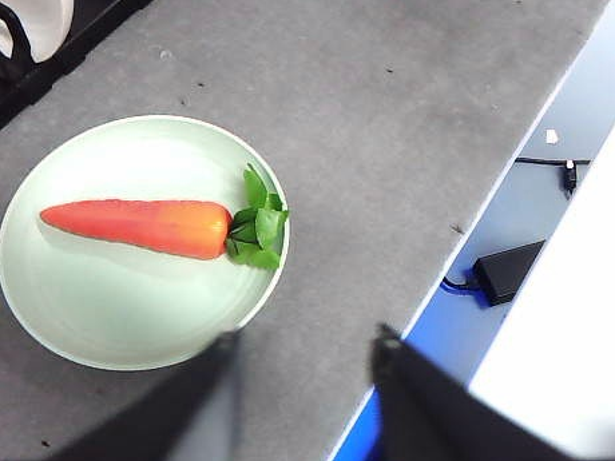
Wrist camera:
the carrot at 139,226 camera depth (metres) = 0.42
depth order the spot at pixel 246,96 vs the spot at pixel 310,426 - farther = spot at pixel 246,96
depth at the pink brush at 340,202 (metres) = no pink brush in this image
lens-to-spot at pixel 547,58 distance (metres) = 0.55
